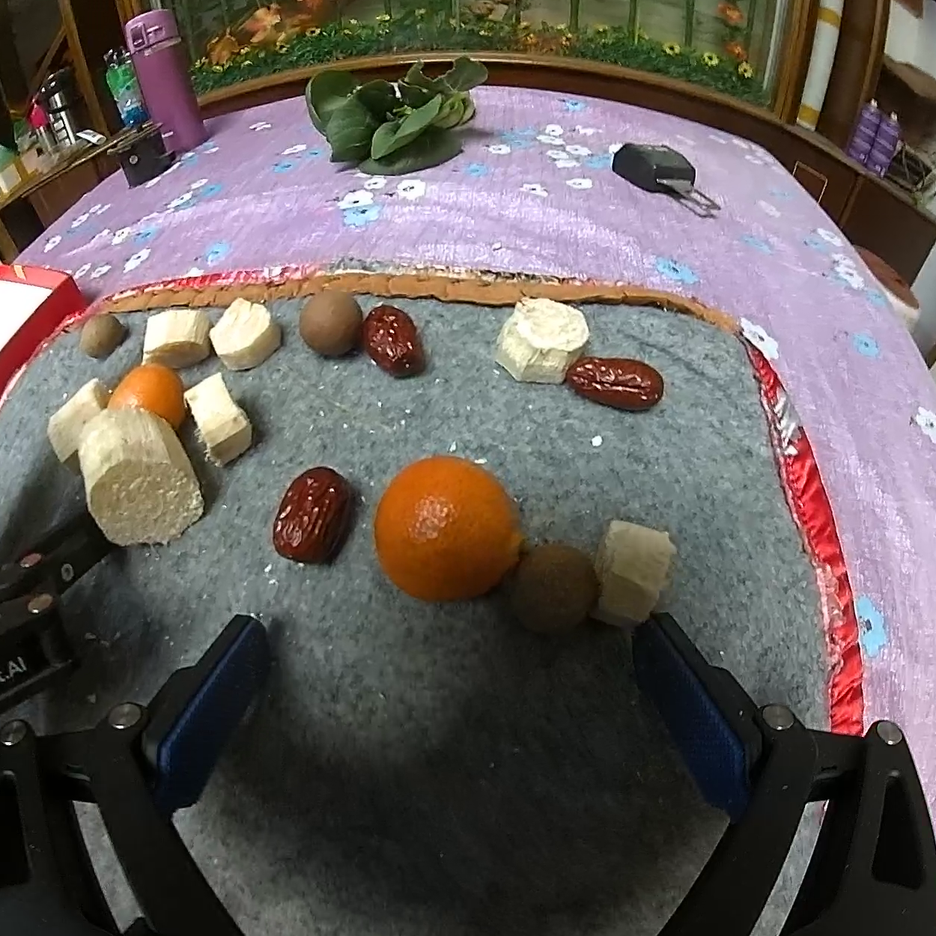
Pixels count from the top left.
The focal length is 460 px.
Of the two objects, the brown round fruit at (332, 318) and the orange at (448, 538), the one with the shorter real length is the brown round fruit.
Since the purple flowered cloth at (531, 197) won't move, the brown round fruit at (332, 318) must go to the right in the image to meet it.
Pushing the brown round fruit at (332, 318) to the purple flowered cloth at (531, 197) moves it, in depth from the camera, farther
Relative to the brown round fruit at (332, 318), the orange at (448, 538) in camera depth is closer.
